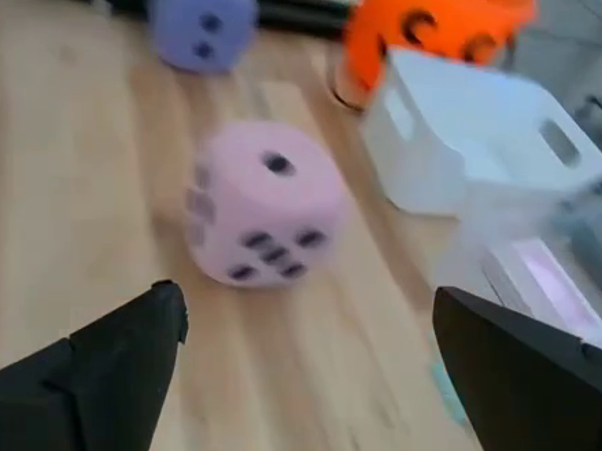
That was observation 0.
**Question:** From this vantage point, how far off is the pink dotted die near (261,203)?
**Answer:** 238 millimetres.

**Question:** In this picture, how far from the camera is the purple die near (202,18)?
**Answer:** 379 millimetres.

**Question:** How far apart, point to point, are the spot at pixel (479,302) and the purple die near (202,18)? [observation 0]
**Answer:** 363 millimetres.

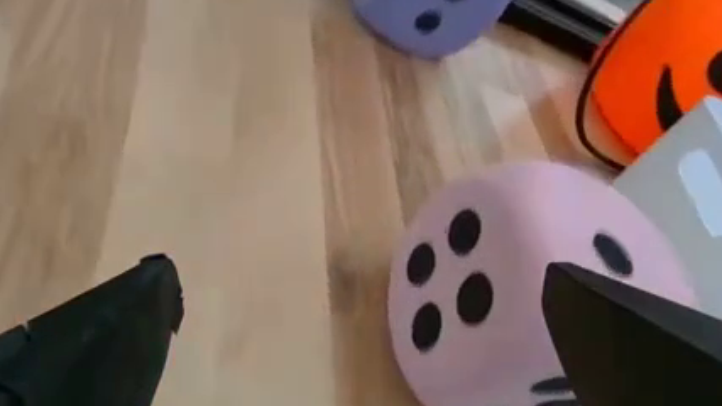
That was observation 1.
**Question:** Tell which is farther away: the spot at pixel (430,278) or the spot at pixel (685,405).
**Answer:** The spot at pixel (430,278).

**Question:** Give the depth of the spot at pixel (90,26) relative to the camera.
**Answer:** 232 millimetres.

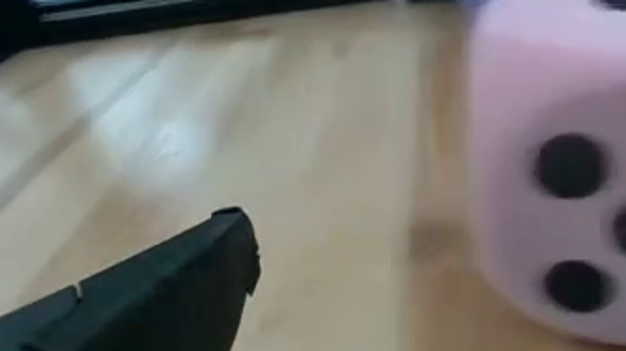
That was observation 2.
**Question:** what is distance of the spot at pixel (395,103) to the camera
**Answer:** 297 millimetres.

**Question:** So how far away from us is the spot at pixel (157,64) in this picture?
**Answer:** 425 millimetres.

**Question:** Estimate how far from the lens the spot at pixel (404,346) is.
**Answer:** 169 millimetres.

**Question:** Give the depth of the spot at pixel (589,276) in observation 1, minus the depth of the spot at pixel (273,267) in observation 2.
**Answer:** -111 millimetres.

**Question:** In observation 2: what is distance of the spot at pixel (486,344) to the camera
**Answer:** 162 millimetres.

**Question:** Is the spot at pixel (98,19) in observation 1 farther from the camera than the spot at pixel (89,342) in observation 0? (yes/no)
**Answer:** Yes.

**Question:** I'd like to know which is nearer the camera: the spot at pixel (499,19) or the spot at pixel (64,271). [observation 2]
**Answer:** The spot at pixel (499,19).

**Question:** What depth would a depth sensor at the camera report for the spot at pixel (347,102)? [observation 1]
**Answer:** 299 millimetres.

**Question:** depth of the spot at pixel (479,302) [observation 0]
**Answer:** 98 millimetres.

